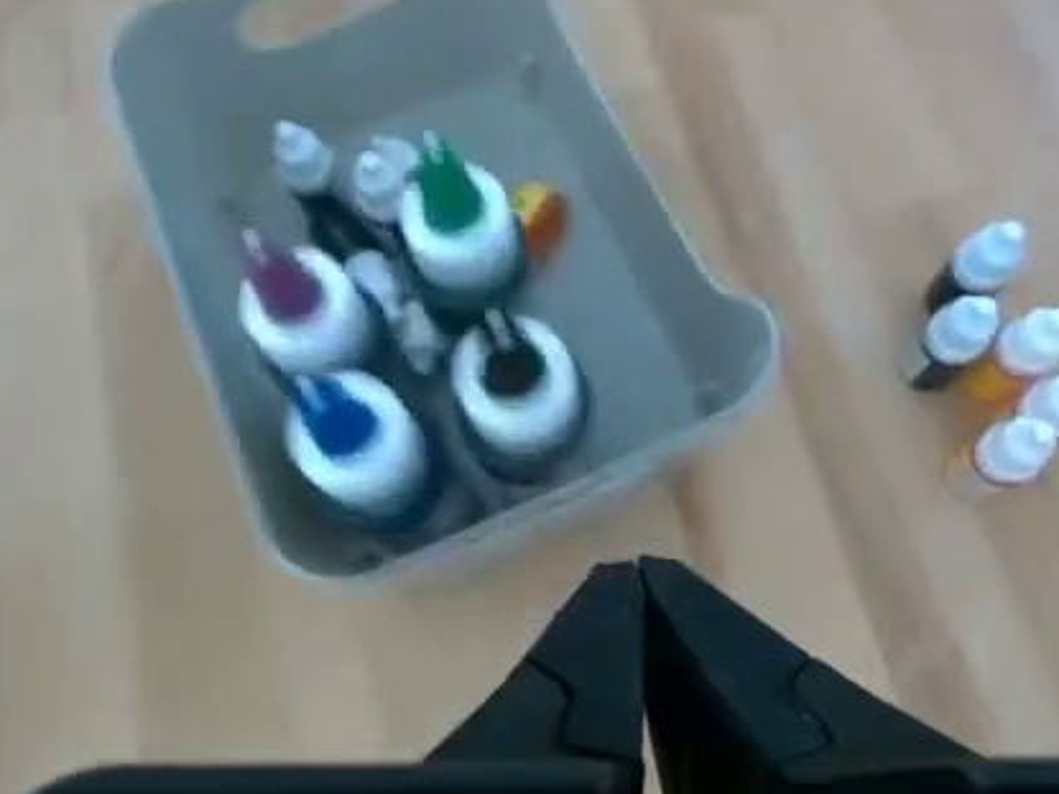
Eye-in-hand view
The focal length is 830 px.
### In photo terms, if a rope tied to the white-capped bottle at x=958, y=335 is pulled leftwards, does the white-capped bottle at x=958, y=335 move toward the centre or away from the centre?
toward the centre

### Which side of centre, left or right, is the only one the white-capped bottle at x=958, y=335 is present in?
right

